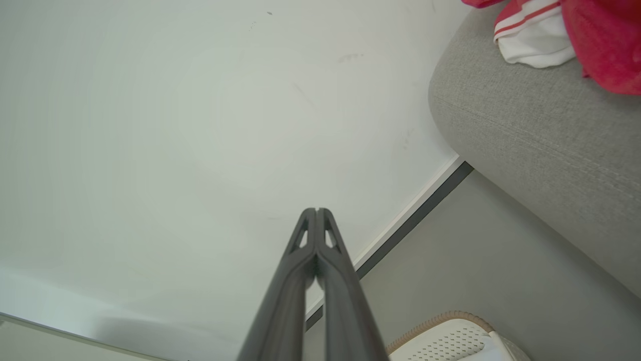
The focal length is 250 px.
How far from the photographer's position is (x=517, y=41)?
21.3 centimetres

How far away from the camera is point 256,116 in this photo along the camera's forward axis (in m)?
0.527

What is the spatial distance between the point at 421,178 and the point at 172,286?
83.9 cm

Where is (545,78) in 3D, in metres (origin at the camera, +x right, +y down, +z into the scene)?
(0.193, -0.101, 0.198)

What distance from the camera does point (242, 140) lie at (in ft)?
1.814

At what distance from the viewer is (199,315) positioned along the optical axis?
0.887 m

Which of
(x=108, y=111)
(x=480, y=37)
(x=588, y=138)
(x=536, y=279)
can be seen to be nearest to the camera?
(x=588, y=138)

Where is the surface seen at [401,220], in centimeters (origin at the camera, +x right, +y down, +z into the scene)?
(23.6, 6.3, 69.8)

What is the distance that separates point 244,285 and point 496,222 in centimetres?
73.4

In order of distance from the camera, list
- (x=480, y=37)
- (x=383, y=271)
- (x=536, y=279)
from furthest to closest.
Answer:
(x=383, y=271) > (x=536, y=279) > (x=480, y=37)

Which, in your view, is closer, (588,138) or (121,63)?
(588,138)

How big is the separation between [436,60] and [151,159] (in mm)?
657

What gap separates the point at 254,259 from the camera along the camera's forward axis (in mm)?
752

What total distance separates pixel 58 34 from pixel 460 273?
93.4cm

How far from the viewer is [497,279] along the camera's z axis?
472 mm

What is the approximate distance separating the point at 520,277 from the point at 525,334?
98mm

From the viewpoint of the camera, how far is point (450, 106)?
0.328 m

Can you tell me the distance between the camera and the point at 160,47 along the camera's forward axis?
44.9 cm

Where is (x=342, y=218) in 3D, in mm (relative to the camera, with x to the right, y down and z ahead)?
(66, 56, 689)

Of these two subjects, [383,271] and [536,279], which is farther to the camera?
[383,271]

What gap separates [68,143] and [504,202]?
0.974m

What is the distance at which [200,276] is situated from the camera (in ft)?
2.554

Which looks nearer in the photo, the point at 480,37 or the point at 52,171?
the point at 480,37
